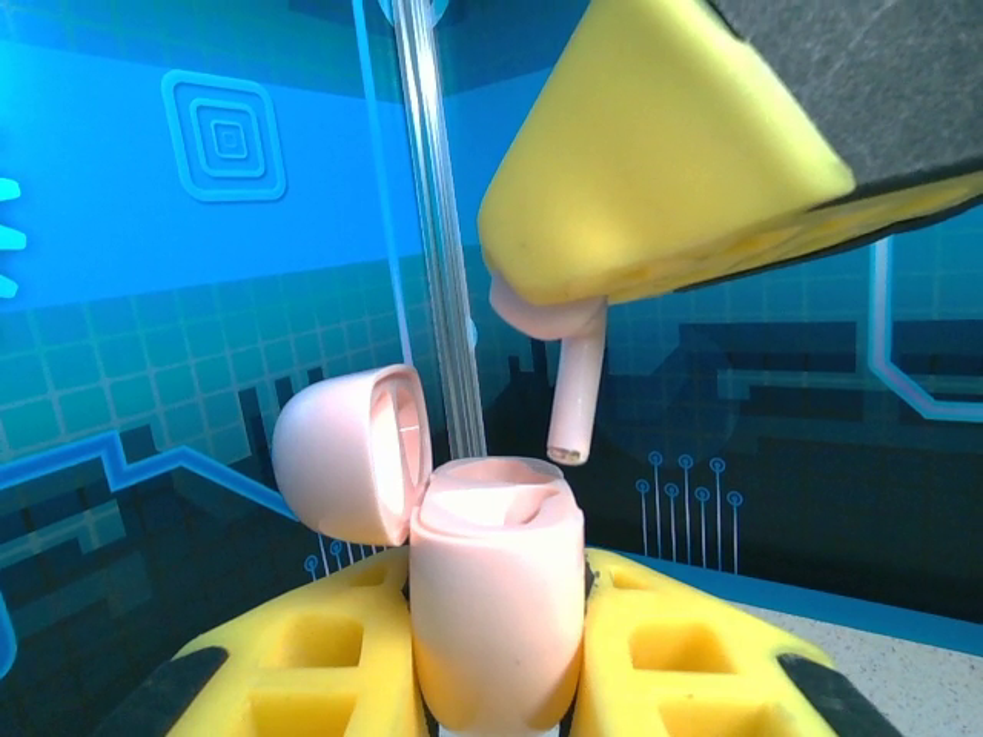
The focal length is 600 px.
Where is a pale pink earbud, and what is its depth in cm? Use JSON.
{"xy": [572, 392], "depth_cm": 8.4}
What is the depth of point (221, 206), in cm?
56.9
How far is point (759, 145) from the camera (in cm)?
5.9
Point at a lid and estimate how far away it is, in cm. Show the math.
Location: (346, 452)
Edge pixels: (339, 376), (367, 544)
Size in the image = √((367 − 339)² + (544 − 376)²) = 170 px
Real size ≈ 2.3 cm
Distance from the camera = focal length × real size ÷ size in the image = 600 × 2.3 ÷ 170 = 8.1 cm
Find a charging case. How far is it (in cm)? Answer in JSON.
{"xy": [492, 616], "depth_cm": 6.5}
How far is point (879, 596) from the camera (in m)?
0.623
